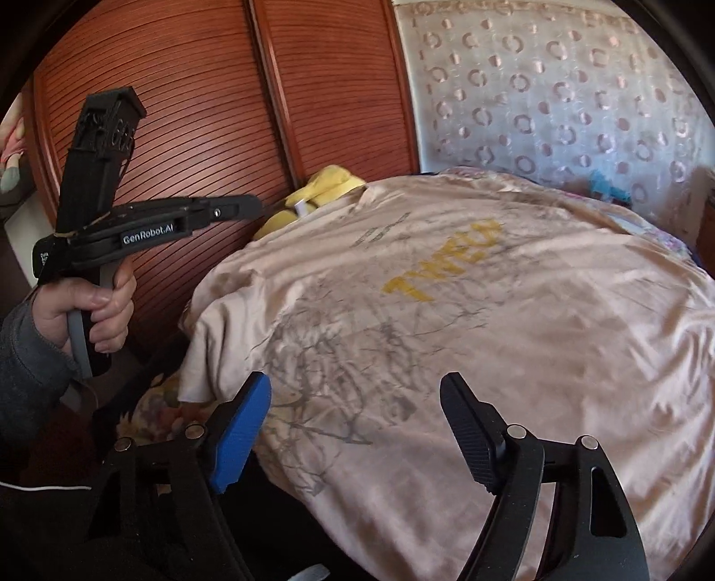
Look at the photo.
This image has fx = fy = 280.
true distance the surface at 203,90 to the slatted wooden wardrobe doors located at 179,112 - 10.5 cm
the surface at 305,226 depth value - 43.7 cm
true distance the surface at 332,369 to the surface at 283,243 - 25.6 cm
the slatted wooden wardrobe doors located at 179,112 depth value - 53.8 cm
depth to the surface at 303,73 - 70.2 cm
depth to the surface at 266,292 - 31.5 cm
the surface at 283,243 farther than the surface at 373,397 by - 21.5 cm
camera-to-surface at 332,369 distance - 22.2 cm
